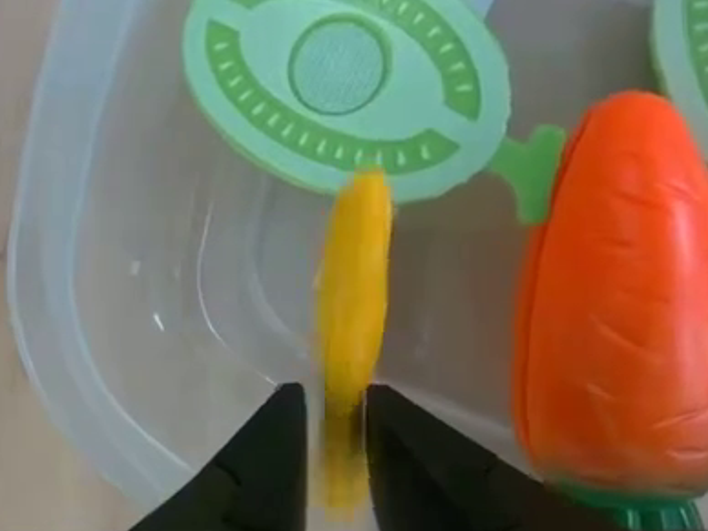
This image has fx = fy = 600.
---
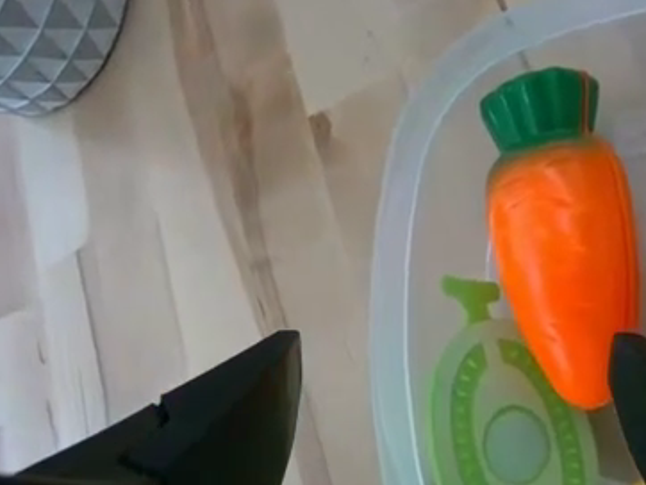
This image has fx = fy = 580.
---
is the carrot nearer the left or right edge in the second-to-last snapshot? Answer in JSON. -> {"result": "right"}
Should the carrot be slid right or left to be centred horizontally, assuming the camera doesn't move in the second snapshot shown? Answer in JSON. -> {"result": "left"}
